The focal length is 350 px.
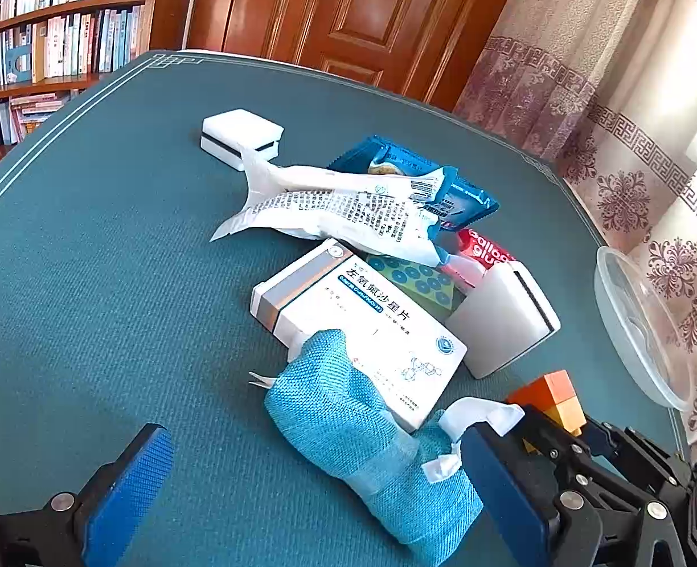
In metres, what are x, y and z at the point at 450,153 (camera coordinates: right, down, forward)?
(0.132, -0.169, 0.419)

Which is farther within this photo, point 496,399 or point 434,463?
point 496,399

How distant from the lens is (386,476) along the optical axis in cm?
12.2

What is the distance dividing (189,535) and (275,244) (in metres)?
0.170

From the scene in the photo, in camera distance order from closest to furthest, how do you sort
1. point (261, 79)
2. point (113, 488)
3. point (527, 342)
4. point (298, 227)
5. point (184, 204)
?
point (113, 488)
point (527, 342)
point (298, 227)
point (184, 204)
point (261, 79)

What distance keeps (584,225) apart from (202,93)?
0.571 m

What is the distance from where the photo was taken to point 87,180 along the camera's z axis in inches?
7.98

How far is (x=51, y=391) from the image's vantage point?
113mm

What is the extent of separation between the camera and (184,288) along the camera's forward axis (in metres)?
0.174

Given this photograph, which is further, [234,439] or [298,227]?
[298,227]

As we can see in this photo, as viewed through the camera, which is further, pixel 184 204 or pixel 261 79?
pixel 261 79

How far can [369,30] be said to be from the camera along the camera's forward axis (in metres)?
0.826

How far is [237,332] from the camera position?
168 millimetres

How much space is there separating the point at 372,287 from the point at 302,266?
0.129 feet

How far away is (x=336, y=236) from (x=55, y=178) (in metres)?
0.227

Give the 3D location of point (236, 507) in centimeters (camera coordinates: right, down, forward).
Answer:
(-4.4, 8.9, 11.4)

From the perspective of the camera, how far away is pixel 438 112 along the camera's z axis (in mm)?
536

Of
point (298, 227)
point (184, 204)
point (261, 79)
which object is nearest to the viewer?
point (298, 227)

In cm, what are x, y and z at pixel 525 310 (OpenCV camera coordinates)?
(9.2, 1.2, 16.5)

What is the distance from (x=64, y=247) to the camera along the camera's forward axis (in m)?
0.162

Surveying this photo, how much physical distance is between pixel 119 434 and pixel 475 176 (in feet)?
1.398

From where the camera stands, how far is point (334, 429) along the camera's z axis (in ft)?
0.409

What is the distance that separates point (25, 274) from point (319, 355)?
0.593 feet
